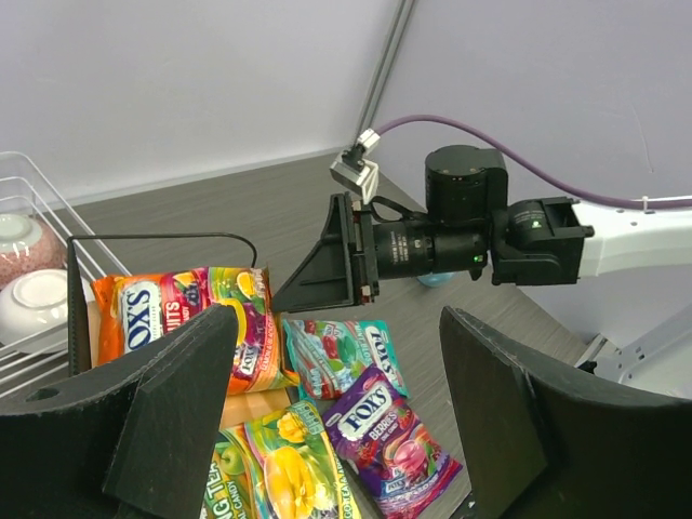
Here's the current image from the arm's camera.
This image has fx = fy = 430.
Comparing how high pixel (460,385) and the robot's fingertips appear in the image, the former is lower.
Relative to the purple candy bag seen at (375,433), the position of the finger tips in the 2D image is higher.
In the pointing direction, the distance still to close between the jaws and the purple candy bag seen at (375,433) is 8 cm.
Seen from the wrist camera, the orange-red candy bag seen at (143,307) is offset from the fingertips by 17 cm to the left.
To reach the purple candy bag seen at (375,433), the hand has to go right.
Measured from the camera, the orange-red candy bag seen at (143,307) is 36 cm away.
